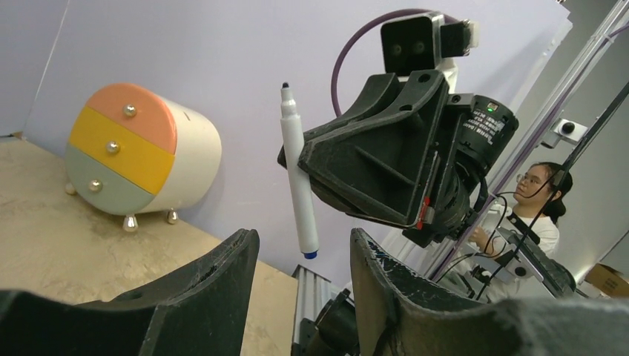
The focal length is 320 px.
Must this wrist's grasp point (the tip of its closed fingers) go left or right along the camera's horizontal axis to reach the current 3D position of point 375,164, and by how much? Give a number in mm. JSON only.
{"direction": "right", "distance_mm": 37}

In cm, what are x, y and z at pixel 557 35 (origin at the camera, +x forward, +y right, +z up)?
(76.8, 58.0, 35.3)

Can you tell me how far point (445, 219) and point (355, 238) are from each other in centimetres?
16.1

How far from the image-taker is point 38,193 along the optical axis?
22.78 inches

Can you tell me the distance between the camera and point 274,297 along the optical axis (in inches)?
26.98

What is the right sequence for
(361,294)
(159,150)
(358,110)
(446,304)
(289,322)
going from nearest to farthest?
1. (446,304)
2. (361,294)
3. (358,110)
4. (159,150)
5. (289,322)

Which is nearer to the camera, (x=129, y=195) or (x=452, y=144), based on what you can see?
(x=452, y=144)

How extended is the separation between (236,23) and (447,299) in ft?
2.502

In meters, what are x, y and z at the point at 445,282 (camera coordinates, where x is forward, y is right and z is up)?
(1.341, 0.533, -0.429)

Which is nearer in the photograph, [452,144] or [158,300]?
[158,300]

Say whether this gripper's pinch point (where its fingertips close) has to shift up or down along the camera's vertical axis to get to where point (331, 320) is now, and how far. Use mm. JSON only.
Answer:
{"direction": "down", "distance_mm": 196}

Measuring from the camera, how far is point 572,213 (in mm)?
2499

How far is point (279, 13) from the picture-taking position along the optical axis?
0.697 m

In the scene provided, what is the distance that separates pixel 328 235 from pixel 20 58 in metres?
0.768

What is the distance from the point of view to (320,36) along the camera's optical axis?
0.709m

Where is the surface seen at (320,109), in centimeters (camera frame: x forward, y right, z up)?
(74.8, 0.3, 16.8)

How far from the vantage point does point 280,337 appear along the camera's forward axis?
23.10 inches

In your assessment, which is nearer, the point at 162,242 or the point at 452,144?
the point at 452,144

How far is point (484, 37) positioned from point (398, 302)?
0.878m

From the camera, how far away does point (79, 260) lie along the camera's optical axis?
50.1 centimetres

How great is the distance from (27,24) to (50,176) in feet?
0.995

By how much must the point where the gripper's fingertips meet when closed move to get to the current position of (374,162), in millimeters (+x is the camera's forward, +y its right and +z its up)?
(20, 37, 34)

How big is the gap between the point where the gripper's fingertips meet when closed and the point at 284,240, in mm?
698

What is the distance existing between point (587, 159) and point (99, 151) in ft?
9.934

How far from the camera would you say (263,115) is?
29.57 inches

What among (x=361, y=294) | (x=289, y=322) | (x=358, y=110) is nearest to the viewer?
(x=361, y=294)

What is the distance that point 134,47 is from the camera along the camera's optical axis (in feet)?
2.332
